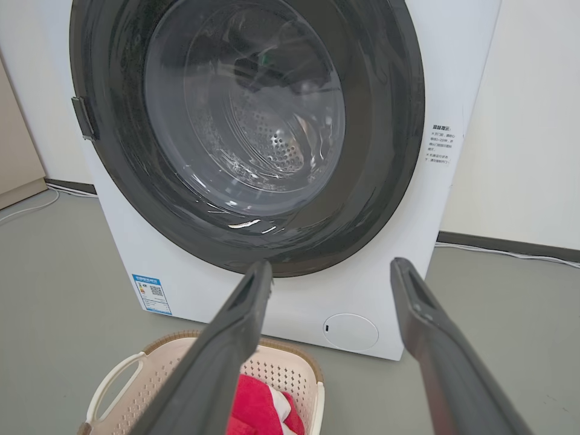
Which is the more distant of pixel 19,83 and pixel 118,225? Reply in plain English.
In this photo, of pixel 19,83 and pixel 118,225, the more distant one is pixel 19,83.
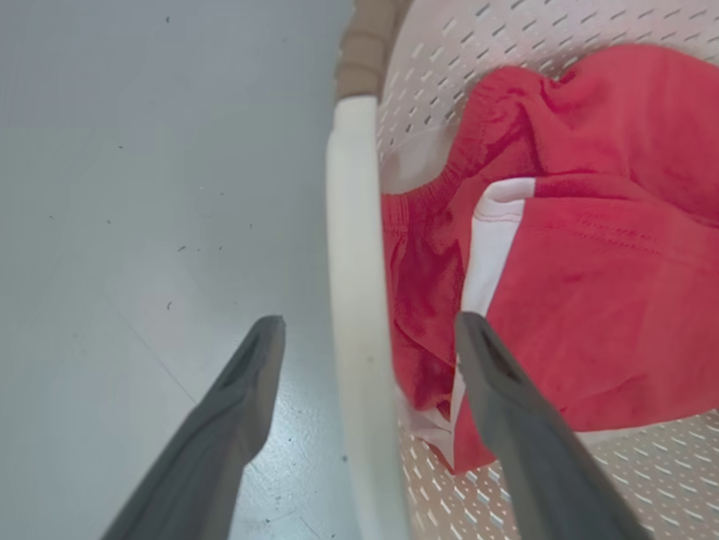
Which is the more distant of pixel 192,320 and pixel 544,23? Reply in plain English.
In this photo, of pixel 192,320 and pixel 544,23, the more distant one is pixel 192,320.
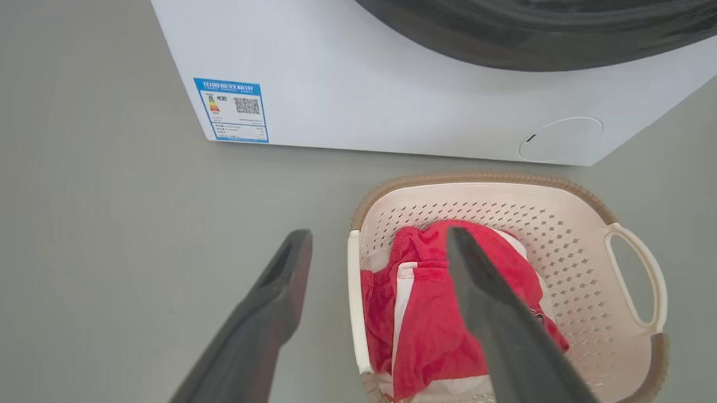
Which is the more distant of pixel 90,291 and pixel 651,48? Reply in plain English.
In this photo, of pixel 90,291 and pixel 651,48, the more distant one is pixel 90,291.
